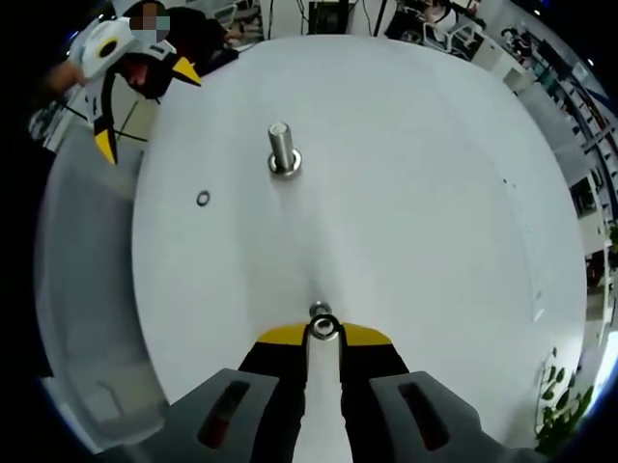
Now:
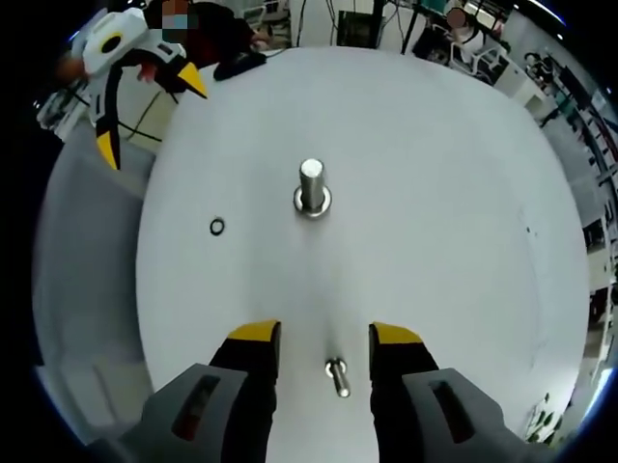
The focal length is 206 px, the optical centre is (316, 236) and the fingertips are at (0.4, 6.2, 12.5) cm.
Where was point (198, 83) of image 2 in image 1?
[192, 73]
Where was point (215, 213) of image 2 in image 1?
[201, 187]
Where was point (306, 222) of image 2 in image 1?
[281, 182]
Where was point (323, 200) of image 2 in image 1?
[294, 159]
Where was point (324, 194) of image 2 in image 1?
[295, 154]
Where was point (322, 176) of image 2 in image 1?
[288, 135]
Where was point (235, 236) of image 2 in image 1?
[219, 204]
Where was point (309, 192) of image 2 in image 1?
[279, 152]
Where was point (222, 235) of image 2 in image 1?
[208, 205]
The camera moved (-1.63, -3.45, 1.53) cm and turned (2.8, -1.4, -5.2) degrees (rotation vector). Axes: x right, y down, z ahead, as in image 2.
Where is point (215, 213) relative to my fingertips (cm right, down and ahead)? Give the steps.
Match in image 1: (201, 187)
Lens distortion: too large to triangulate
Depth ≈ 20.1 cm
Right of the camera ≈ -10.8 cm
Down from the camera ≈ -2.5 cm
From the fingertips = (right, down, depth) − fingertips = (-10.8, -2.5, 20.1) − (0.4, 6.2, 12.5) = (-11.2, -8.7, 7.6) cm
Is that point where the fingertips would close? no
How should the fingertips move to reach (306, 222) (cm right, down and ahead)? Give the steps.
Match in image 1: (281, 182)
Lens distortion: small
Corrected for the turn = (281, 182) rotated by (-2.8, 1.4, 5.2) degrees = (291, 190)
Disparity in y = 190 − 222 = -32 px
Pixels from centre = 190 − 236 = -46 px
Depth = (focal length × move down − pixels from centre × move ahead) / disparity = (206 × (-3.45) − (-46) × 1.53) / (-32) = (-710.7 − (-70.38)) / (-32) = -640.32 / (-32) = 20.0 cm
Right of the camera = (x − centre x) × depth / focal length = (306 − 316) × 20.0 / 206 = -1.0 cm
Down from the camera = (y − centre y) × depth / focal length = (222 − 236) × 20.0 / 206 = -1.4 cm
From the fingertips = (right, down, depth) − fingertips = (-1.0, -1.4, 20.0) − (0.4, 6.2, 12.5) = (-1.4, -7.6, 7.5) cm
Is that point where the fingertips would close? no
